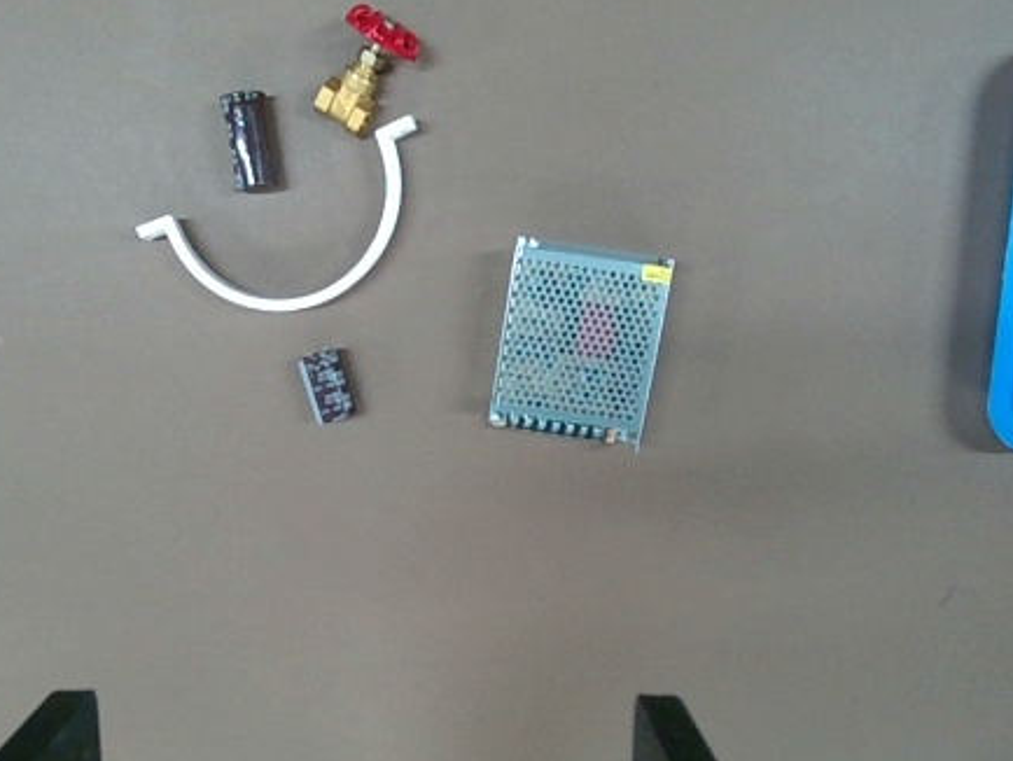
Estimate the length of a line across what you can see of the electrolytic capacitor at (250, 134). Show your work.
True size ≈ 6.3 cm
Edge pixels: (242, 92), (261, 191)
Size in pixels = √((261 - 242)² + (191 - 92)²) = 101 px
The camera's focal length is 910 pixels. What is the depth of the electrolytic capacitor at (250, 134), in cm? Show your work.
Depth = focal length · true size / size in pixels = 910 · 6.3 / 101 = 56.8 cm
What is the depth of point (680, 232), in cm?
61.0
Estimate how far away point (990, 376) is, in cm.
61.8
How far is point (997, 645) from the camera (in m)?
0.66
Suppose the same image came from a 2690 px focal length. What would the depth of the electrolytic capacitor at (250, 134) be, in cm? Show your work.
Depth = focal length · true size / size in pixels = 2690 · 6.3 / 101 = 167.8 cm
